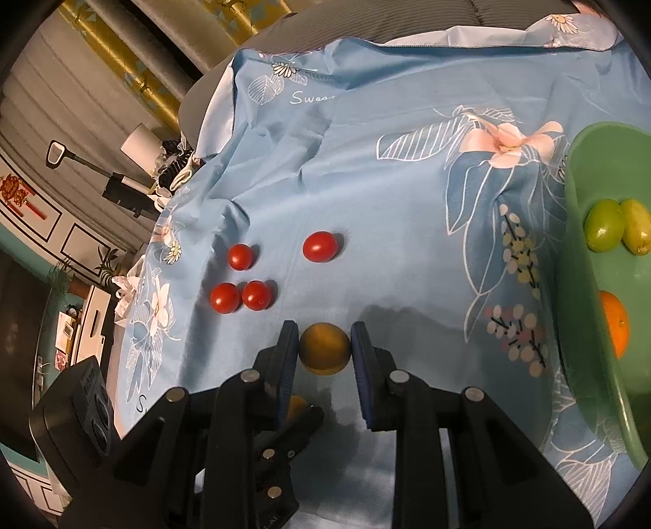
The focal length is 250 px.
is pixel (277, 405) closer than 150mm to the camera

Yes

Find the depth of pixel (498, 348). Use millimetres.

109

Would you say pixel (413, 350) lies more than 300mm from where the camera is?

No

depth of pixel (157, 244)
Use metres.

0.409

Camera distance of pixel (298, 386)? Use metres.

0.170

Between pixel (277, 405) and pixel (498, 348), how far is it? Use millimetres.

118

